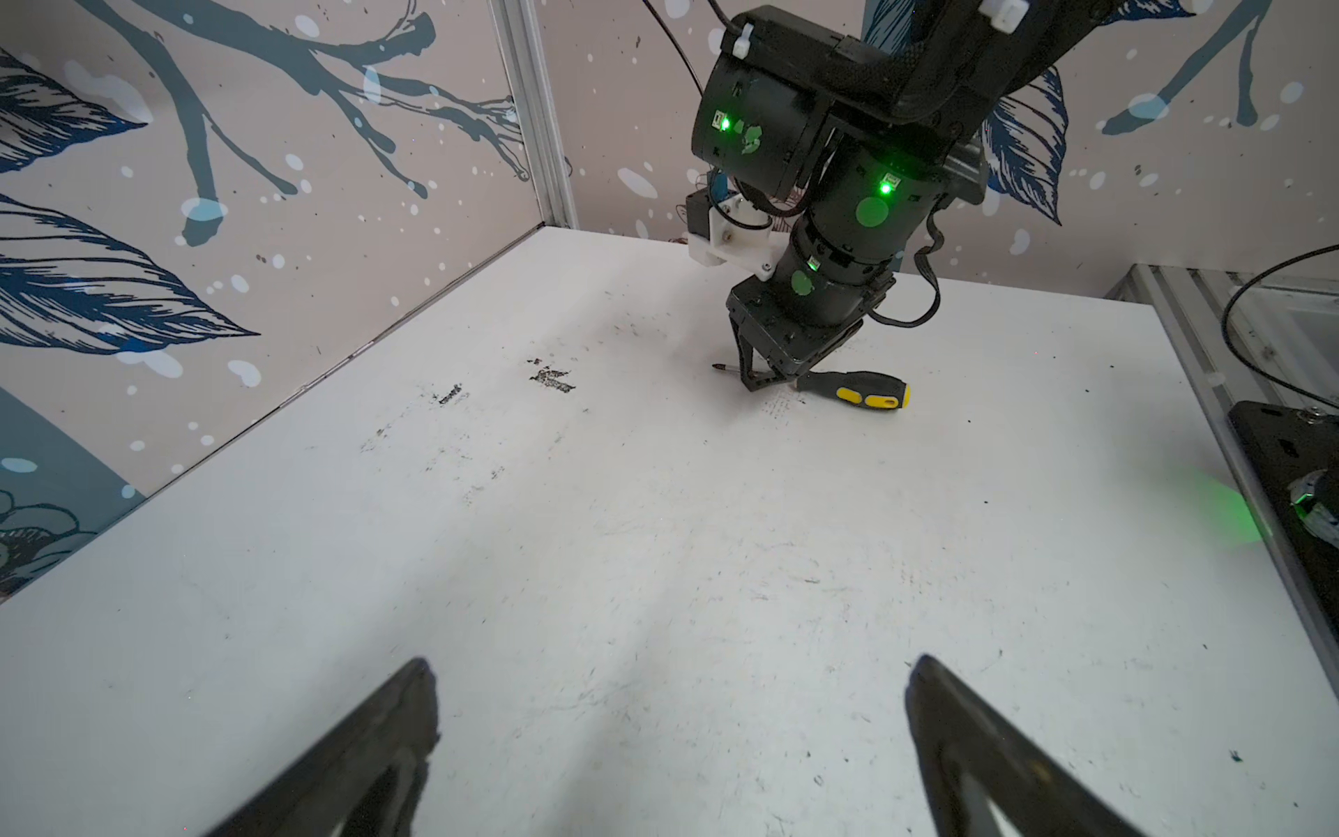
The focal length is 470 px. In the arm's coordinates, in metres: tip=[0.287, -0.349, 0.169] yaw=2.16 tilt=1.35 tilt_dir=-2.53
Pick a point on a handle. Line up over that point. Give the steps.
Handle: at (865, 392)
Going straight down, the gripper lands: below the image
Offset right in the image ≈ 0.143 m
Offset up in the image ≈ 0.241 m
Image right, in the arm's axes = (cos(yaw), sin(yaw)) = (cos(2.16), sin(2.16)) = (-0.556, 0.831)
Image up, in the arm's axes = (-sin(yaw), cos(yaw)) = (-0.831, -0.556)
Move = offset right × image right + offset up × image up = 0.143 × (-0.556, 0.831) + 0.241 × (-0.831, -0.556) = (-0.280, -0.015) m
Goal = tip + move = (0.287, -0.349) + (-0.280, -0.015) = (0.007, -0.364) m
Length of the move = √((-0.280)² + (-0.015)²) = 0.280 m
Already lined up (within 0.02 m)? 0.280 ≥ 0.02, so no
